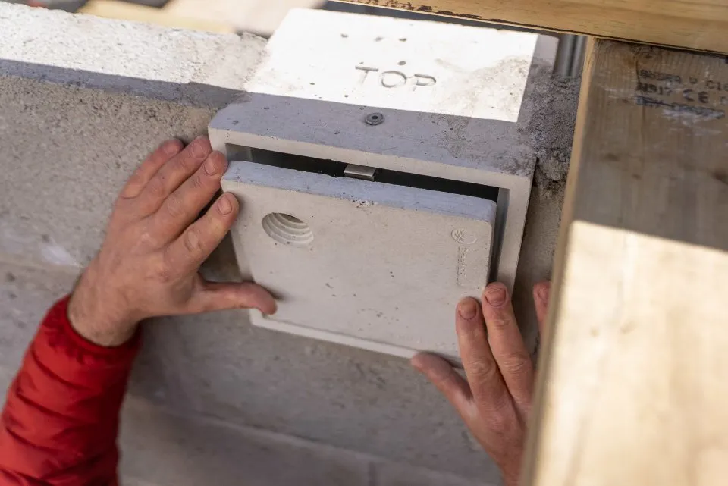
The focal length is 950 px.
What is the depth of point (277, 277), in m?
0.918
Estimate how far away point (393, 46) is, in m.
0.859
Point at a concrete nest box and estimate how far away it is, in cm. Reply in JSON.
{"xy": [382, 174], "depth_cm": 82.3}
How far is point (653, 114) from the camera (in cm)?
62.5
